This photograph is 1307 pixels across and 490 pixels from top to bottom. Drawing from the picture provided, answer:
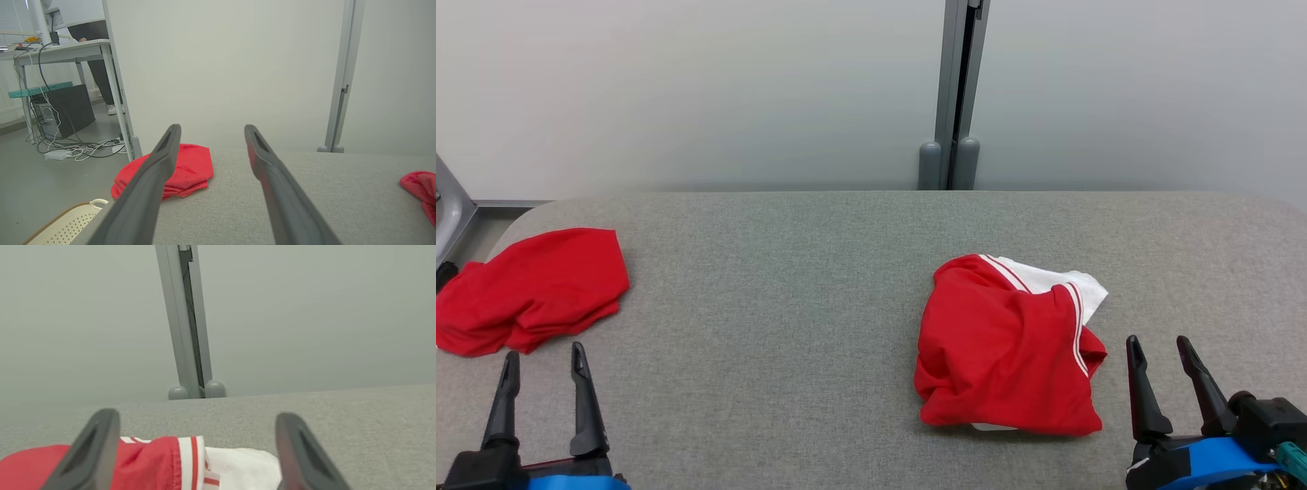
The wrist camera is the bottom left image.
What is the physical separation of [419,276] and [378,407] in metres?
0.354

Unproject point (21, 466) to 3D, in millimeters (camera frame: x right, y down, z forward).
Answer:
(-117, 59, 228)

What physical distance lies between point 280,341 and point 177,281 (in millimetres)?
207

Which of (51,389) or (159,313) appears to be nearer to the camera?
(159,313)

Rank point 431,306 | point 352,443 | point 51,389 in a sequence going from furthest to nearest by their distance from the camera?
point 51,389 > point 431,306 > point 352,443

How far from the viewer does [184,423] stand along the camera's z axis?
39.6 cm

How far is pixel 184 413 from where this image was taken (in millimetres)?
425

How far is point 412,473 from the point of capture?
297 mm

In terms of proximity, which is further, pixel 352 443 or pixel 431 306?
pixel 431 306

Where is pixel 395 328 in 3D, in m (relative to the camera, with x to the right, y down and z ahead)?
(0.298, -0.065, 0.690)

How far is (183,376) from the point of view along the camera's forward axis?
753 mm

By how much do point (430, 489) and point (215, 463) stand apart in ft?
0.505

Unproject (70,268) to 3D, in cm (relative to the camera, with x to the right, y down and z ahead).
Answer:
(-25.2, -16.9, 68.2)

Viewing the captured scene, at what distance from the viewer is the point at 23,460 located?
0.234 meters

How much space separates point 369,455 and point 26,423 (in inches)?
14.15

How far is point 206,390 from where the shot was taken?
0.762 m

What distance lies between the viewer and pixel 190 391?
0.761m

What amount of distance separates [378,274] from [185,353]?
347mm

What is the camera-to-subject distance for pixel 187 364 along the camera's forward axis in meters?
0.743

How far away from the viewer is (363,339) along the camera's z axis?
0.702 metres

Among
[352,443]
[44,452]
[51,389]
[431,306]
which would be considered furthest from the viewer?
[51,389]

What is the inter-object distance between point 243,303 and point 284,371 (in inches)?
5.82

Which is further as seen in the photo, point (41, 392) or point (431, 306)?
point (41, 392)
